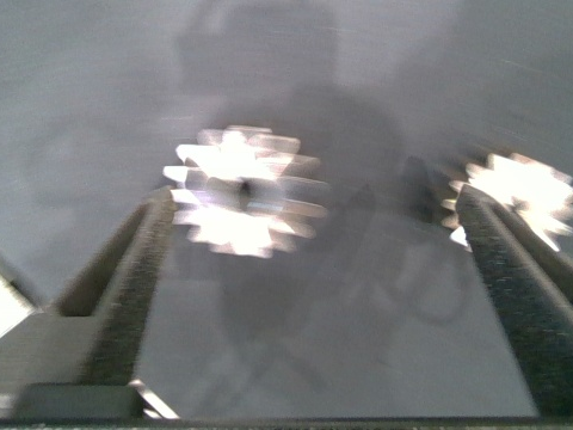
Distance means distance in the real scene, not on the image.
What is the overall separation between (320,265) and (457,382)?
10.7 centimetres

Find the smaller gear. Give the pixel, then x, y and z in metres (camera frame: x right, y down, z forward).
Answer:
[513, 196], at (0.085, -0.007, 0.146)

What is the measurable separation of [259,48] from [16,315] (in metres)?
0.251

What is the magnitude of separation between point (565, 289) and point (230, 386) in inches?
6.90

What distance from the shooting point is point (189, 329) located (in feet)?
0.648

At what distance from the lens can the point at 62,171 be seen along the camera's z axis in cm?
16.6

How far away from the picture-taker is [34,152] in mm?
163

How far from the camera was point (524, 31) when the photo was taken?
0.146 metres

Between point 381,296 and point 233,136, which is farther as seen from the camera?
point 381,296

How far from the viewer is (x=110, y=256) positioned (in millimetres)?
92

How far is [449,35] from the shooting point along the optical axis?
5.76 inches

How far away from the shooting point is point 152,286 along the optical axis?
0.339 feet

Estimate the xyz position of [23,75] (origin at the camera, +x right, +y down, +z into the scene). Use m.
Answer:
(-0.105, -0.055, 0.151)

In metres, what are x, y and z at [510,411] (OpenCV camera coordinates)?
(0.126, 0.111, 0.220)

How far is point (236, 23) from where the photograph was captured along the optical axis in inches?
5.68

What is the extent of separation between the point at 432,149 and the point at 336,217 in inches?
1.95

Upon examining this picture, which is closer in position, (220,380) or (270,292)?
(270,292)

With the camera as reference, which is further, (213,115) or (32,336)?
(213,115)
